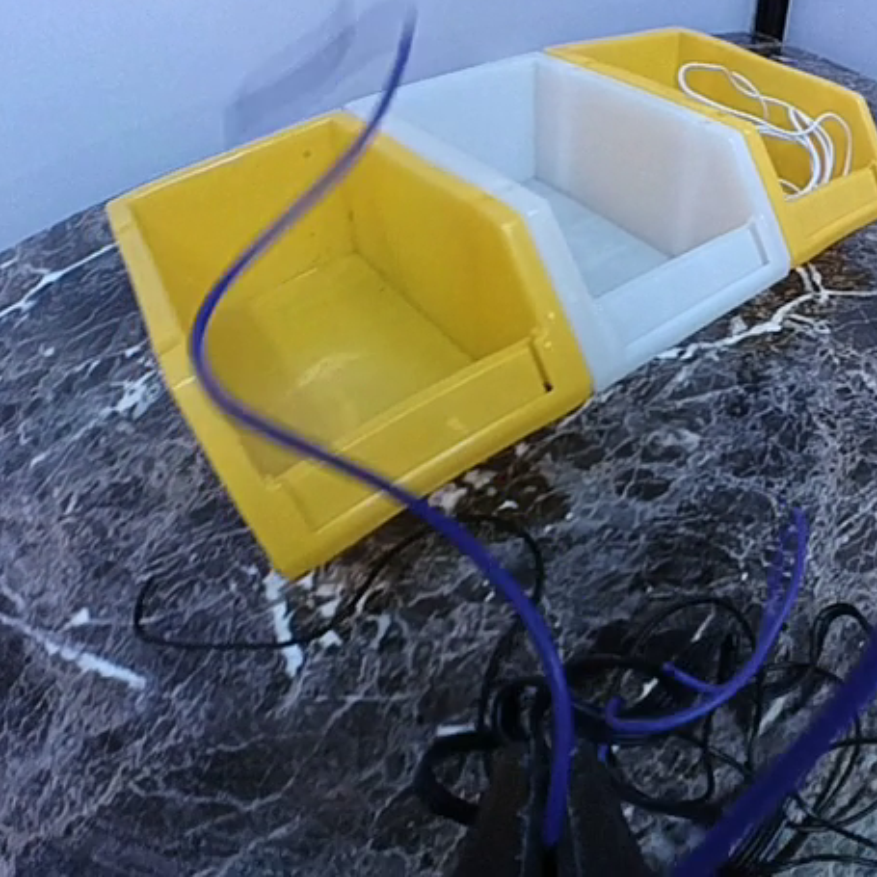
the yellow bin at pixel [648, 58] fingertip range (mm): 398
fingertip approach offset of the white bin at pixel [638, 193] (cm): 27.3
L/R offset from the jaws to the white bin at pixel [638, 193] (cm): 4.8 right
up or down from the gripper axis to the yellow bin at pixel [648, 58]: up
